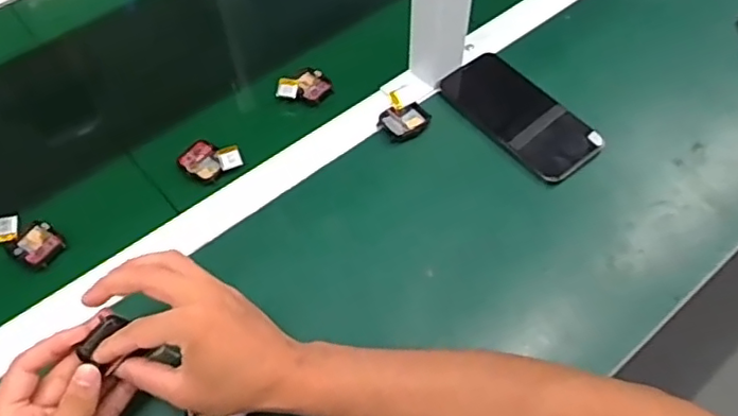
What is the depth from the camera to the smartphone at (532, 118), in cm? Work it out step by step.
Edges: (456, 70), (582, 166)
Physical span parallel to the image plane ≈ 15.6 cm
Span in the image = √((582 - 456)² + (166 - 70)²) = 158 px
Focal length ≈ 620 px
Distance from the camera = focal length · physical span / span in the image = 620 · 15.6 / 158 = 61.2 cm
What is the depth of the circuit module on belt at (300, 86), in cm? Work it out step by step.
Edges: (278, 81), (333, 92)
Physical span parallel to the image plane ≈ 5.8 cm
Span in the image = √((333 - 278)² + (92 - 81)²) = 56 px
Distance from the camera = focal length · physical span / span in the image = 620 · 5.8 / 56 = 64.2 cm
